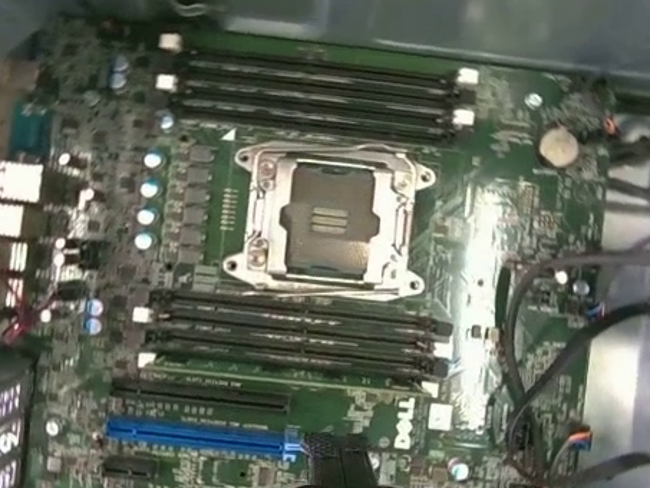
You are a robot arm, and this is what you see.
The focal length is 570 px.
Point (x=637, y=63) lies at a distance from the motherboard @ (x=485, y=221) of about eleven centimetres.
The camera depth at point (x=114, y=425) is twenty-eight centimetres.
Looking through the camera, point (x=408, y=365) is about twenty-nine centimetres away.
The motherboard @ (x=485, y=221) lies at roughly thirty centimetres from the camera.
Of point (x=6, y=184) and point (x=505, y=264), the more distant from the viewpoint is point (x=505, y=264).
The distance from the camera to point (x=350, y=194) comes out to twenty-nine centimetres.
The z-distance from the camera to point (x=637, y=63) is twenty-eight centimetres.
